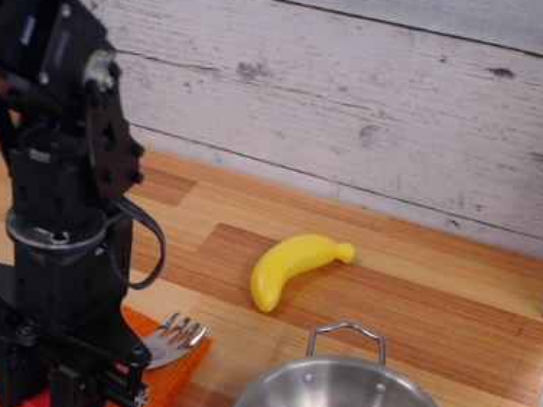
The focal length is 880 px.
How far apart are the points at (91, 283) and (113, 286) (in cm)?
1.7
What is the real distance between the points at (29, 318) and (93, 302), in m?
0.03
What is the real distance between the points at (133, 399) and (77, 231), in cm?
7.5
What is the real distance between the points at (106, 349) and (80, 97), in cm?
10.7
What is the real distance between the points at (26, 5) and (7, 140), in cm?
8.1
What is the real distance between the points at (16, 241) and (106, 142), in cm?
5.4
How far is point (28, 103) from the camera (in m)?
0.30
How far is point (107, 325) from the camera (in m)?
0.37
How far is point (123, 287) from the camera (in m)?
0.39
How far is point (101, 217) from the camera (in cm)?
35.4
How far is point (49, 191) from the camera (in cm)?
32.9
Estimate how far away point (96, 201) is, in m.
0.34
